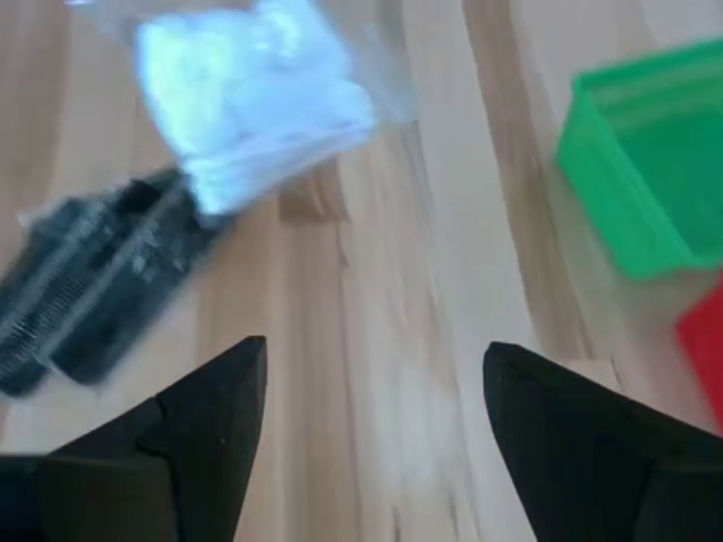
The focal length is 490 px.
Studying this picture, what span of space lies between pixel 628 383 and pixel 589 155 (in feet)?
0.39

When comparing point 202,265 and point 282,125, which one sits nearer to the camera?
point 282,125

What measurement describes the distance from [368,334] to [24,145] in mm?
231

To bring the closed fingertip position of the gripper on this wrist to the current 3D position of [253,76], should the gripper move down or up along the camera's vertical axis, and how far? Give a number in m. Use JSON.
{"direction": "up", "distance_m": 0.092}

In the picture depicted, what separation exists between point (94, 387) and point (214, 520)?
191 millimetres

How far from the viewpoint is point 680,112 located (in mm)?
321

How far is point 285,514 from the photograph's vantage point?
0.22 m

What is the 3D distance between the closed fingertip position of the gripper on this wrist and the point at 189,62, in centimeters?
12.9

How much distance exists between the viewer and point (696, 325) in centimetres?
25.1

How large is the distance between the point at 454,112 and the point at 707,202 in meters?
0.16

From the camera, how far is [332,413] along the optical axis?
0.24 m

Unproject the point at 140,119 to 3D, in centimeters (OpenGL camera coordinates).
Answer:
(-13.5, 9.3, -29.2)

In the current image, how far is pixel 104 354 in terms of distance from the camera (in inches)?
9.21

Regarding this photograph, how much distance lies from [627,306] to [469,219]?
0.317 ft

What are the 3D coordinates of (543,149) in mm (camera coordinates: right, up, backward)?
(111, 75, -311)

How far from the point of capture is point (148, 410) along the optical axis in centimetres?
6.9

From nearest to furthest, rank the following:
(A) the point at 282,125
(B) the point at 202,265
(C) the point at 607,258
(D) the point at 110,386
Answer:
(A) the point at 282,125
(D) the point at 110,386
(B) the point at 202,265
(C) the point at 607,258

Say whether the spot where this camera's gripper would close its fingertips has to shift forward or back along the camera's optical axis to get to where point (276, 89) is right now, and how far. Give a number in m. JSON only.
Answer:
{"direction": "forward", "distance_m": 0.077}

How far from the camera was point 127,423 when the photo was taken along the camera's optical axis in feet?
0.21

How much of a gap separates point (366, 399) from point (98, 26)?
0.30 meters

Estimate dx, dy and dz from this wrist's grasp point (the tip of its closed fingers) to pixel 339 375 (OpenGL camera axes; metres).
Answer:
(-0.014, -0.033, -0.135)

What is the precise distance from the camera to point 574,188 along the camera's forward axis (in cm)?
29.5

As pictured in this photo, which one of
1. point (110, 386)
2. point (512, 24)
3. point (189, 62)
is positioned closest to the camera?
point (189, 62)

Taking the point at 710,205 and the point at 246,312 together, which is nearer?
the point at 246,312

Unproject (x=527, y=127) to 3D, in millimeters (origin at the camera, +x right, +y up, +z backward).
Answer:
(104, 91, -317)

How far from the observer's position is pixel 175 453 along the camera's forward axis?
0.193 feet

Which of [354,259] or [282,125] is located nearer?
[282,125]
